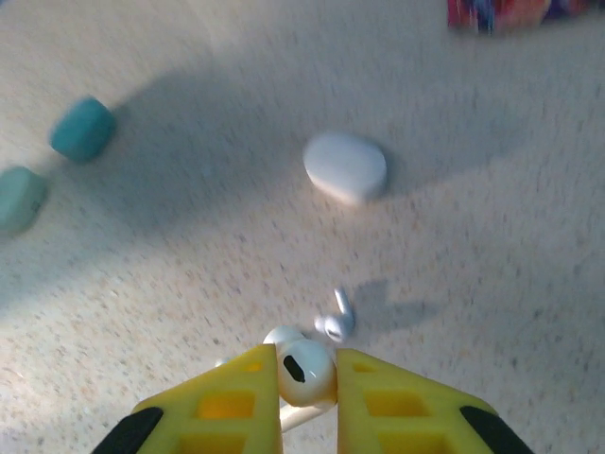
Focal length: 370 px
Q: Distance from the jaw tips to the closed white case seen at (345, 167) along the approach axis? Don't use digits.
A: Seventeen centimetres
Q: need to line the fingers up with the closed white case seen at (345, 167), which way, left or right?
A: Right
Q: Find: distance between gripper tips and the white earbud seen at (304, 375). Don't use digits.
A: One centimetre
